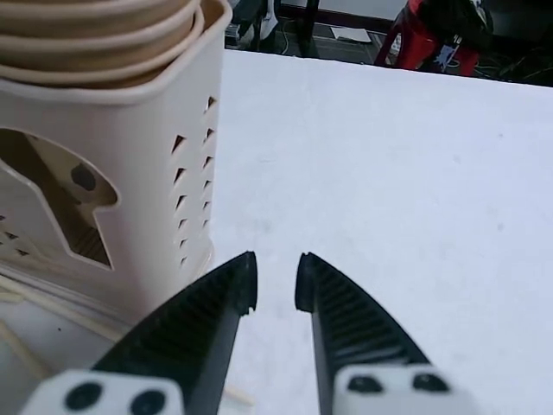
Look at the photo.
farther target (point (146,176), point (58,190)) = point (58,190)
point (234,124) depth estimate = 0.349 m
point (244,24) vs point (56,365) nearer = point (56,365)
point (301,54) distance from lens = 1.800 m
